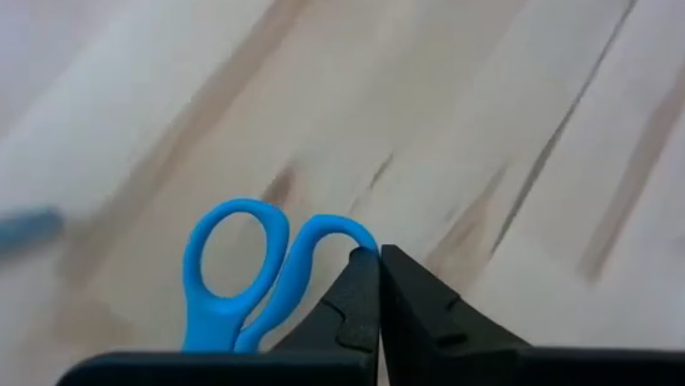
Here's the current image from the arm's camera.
Give me the range from the camera to point (x=58, y=277). (Unit: cm) Digits only. Answer: 14.0
please estimate depth for point (x=94, y=119)
(Unit: cm) Digits only. Answer: 15.1
What's the camera depth reading for point (x=192, y=44) in cm? Digits only. Answer: 16.2
How far does the camera sit from point (x=176, y=161) in cm? Digits only. Answer: 15.3
Please report the distance between the lens and point (x=416, y=196). (Unit: cm) Digits only. Answer: 16.5
What is the distance between point (x=192, y=44) and point (x=176, y=161), measured point to point in cm? Digits only. Answer: 4.8
